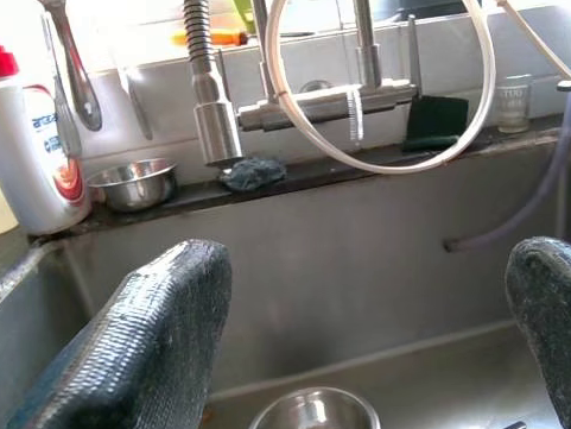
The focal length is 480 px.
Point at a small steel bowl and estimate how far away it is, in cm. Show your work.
Position in the image: (134, 187)
Opposite edges: (104, 194), (173, 177)
Size in pixels = √((173 − 104)² + (194 − 177)²) = 71 px
Physical size ≈ 6.4 cm
Depth = focal length × physical size / size in pixels = 480 × 6.4 / 71 = 43.3 cm
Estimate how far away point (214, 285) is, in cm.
9.1
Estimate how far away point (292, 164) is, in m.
0.498
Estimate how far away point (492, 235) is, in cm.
53.0
